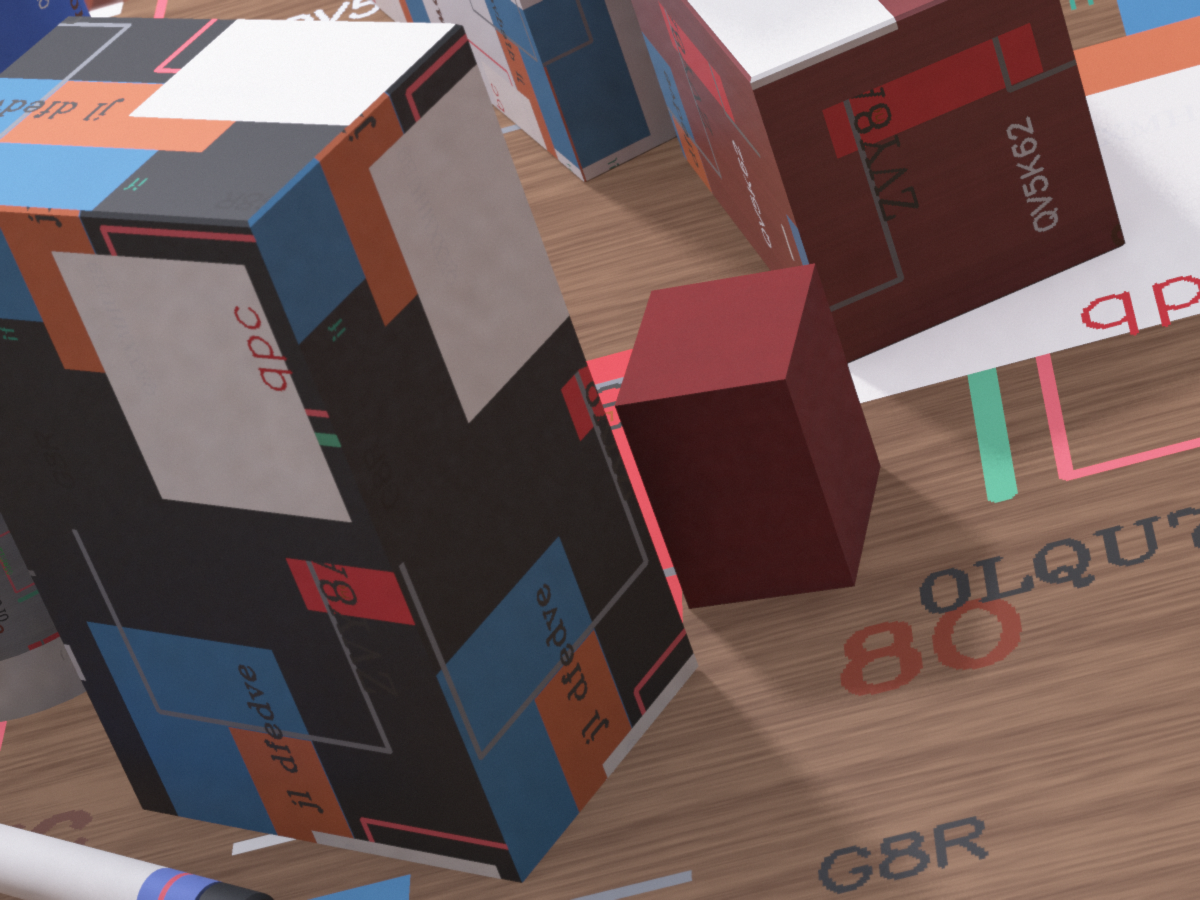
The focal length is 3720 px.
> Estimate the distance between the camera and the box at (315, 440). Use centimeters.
63.9
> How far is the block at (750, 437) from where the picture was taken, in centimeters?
71.9
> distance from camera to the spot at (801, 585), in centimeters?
73.7
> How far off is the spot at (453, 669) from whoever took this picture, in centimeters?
66.6
